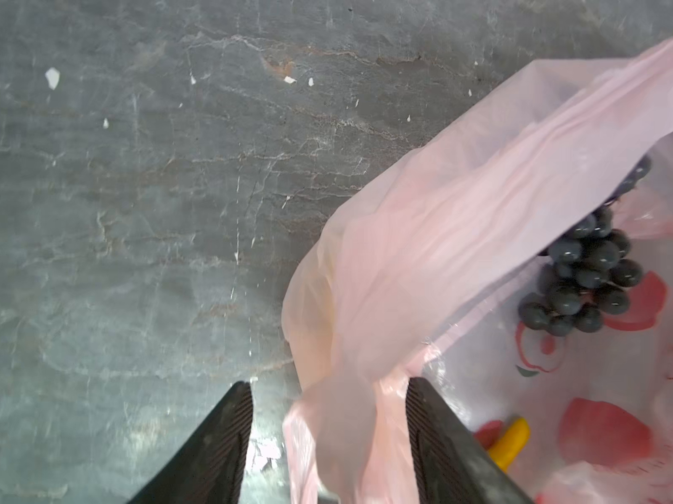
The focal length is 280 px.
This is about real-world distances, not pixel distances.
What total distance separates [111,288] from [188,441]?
0.125m

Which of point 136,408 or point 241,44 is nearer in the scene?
point 136,408

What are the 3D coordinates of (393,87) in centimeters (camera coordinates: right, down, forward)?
(4.1, -11.0, 19.9)

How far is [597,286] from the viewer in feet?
0.664

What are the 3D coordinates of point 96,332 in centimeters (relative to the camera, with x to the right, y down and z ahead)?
(-12.9, 4.0, 15.0)

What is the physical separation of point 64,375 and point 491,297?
0.869ft

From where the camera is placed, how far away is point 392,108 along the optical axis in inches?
7.80

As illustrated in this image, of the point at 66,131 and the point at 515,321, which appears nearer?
the point at 66,131

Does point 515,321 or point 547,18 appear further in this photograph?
point 547,18

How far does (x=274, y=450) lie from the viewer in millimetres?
170

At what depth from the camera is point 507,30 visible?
22.6 centimetres

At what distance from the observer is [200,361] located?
0.532 ft

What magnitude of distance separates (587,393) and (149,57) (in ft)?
1.246

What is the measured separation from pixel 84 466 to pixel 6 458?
0.034m

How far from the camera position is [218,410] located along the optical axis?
3.02 inches

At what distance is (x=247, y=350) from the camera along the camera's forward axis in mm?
169

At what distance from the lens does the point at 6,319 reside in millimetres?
141

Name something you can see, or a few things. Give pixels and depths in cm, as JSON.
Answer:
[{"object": "yellow banana", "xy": [510, 435], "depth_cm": 20.1}]
